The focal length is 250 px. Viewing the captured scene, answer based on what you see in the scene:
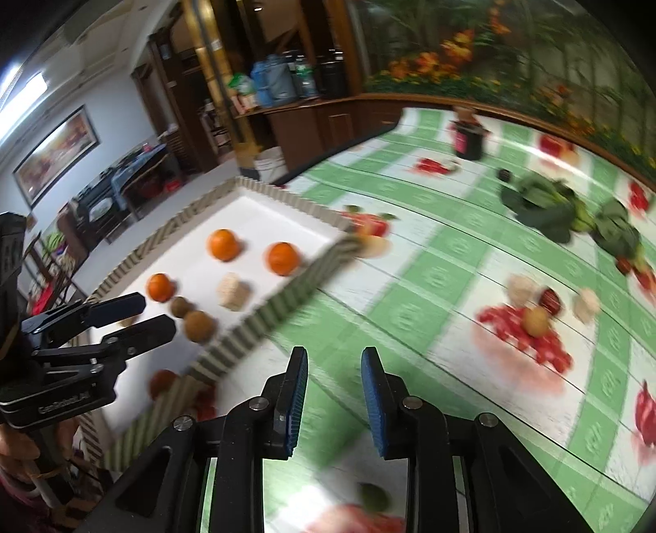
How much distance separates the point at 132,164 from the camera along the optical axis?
2309mm

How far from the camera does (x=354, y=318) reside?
19.5 cm

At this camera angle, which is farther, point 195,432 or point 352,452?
point 352,452

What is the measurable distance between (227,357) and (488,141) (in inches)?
21.39

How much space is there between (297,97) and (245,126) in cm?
65.3

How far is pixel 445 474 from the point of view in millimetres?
46

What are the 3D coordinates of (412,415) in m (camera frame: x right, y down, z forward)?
(0.026, 0.039, 0.070)

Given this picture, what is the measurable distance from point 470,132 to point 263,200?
34.1 cm

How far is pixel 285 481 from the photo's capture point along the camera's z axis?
0.124m

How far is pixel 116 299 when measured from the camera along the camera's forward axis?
0.484 ft

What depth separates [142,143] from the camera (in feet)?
9.913

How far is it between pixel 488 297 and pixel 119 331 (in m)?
0.263

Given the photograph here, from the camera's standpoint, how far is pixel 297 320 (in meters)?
0.205

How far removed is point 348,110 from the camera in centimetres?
112.3

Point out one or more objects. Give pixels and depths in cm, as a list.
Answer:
- green fruit (373, 497): 11.0 cm
- brown round fruit (535, 320): 13.7 cm
- green checked tablecloth (451, 254): 21.5 cm
- tray (263, 324): 18.6 cm

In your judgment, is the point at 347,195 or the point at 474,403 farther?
the point at 347,195

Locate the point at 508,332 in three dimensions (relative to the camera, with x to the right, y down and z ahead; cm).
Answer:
(13.5, 3.1, 15.6)

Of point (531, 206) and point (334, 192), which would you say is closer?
point (531, 206)
